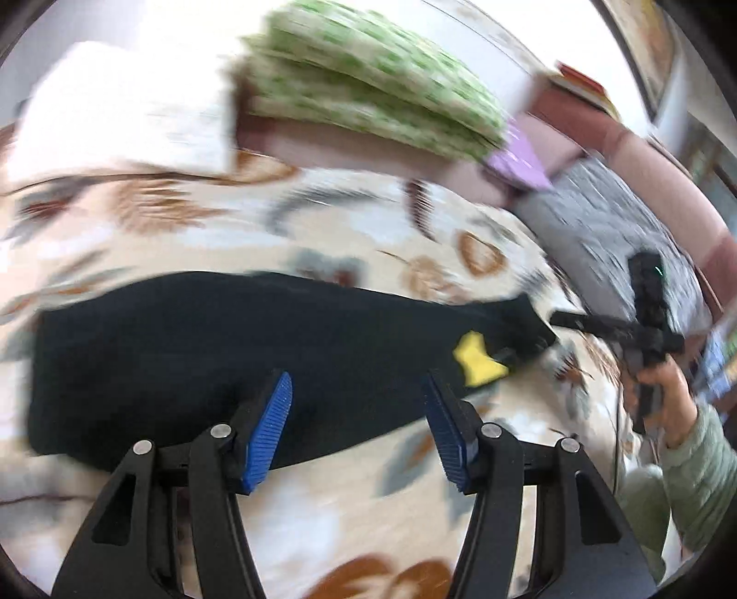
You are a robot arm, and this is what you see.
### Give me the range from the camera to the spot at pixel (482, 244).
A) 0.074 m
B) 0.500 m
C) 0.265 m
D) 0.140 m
B

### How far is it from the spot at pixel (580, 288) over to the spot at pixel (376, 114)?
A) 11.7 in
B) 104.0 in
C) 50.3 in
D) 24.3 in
D

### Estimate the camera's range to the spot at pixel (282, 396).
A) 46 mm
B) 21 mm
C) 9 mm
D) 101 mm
D

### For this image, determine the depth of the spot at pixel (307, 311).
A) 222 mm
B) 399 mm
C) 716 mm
A

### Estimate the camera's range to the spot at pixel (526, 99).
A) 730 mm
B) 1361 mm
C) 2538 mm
A

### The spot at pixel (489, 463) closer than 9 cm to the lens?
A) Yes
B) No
A

